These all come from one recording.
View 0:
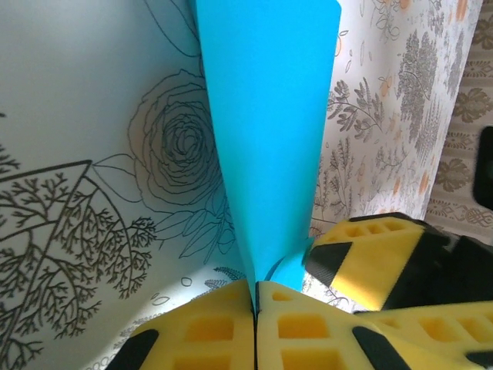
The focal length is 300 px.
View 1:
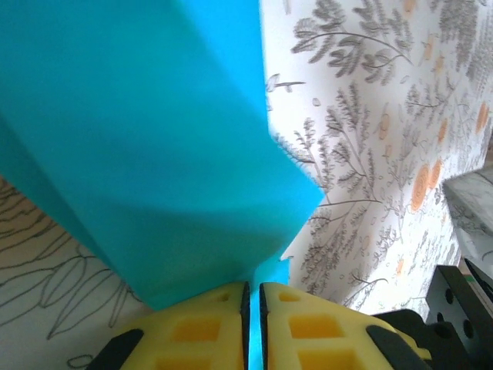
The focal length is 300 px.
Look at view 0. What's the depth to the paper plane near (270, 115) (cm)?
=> about 10.3 centimetres
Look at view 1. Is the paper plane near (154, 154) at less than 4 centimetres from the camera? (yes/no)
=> no
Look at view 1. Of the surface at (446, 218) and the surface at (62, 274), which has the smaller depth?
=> the surface at (62, 274)
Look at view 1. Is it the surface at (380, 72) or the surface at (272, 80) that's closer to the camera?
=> the surface at (272, 80)
